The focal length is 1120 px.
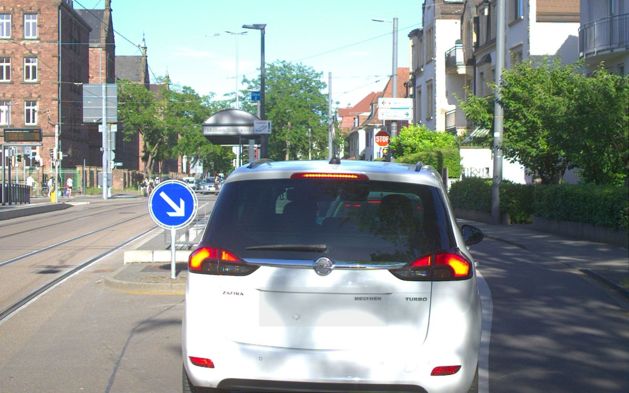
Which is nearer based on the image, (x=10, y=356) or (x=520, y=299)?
(x=10, y=356)

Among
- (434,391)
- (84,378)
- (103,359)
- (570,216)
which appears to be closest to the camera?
(434,391)

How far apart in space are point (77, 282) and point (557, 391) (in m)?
9.30

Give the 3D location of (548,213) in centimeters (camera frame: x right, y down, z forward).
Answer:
(643, 55, 3058)

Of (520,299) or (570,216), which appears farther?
(570,216)

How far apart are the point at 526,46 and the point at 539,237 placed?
85.9 ft

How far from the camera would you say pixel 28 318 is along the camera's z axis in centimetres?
1208

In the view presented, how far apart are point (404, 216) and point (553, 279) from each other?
1170 centimetres

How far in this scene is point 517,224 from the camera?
1342 inches

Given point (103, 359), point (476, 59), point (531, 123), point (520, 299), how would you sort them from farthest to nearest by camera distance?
point (476, 59), point (531, 123), point (520, 299), point (103, 359)

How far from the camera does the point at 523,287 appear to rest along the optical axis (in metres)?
16.2

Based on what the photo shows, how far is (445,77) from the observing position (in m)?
67.5

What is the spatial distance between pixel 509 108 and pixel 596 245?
1068cm

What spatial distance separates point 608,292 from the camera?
1560 centimetres

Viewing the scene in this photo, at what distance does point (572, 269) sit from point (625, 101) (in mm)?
9455

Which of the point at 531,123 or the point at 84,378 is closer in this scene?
the point at 84,378

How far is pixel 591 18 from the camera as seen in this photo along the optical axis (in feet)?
134

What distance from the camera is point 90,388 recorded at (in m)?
8.03

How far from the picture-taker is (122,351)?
989cm

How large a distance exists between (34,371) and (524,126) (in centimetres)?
2758

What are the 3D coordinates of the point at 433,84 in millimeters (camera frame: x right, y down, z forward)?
(7712, -6815, 71466)

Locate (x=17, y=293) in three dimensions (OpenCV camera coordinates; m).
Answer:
(-3.84, 1.31, 14.64)

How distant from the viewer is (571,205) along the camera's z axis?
91.9 ft
